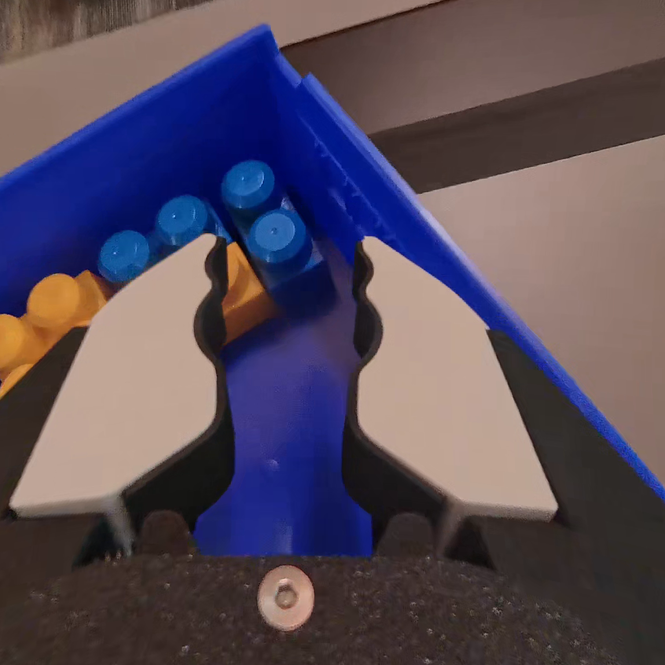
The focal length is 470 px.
How far does the spot at (627, 127) lie from the point of view of this shot? I'd say 26.0 centimetres.
distance camera the spot at (618, 54) That's 27.0 centimetres.
Looking at this photo, would you say the spot at (383, 393) is nearer to the camera than the spot at (248, 283)? Yes
The spot at (263, 374) and the spot at (483, 385): which of them is farther from the lens? The spot at (263, 374) is deeper.
Say the depth of the spot at (614, 423). I'd say 23.0 centimetres.
Tell me how far it is between the spot at (248, 283) and the spot at (618, 54). 25.7 centimetres or so.
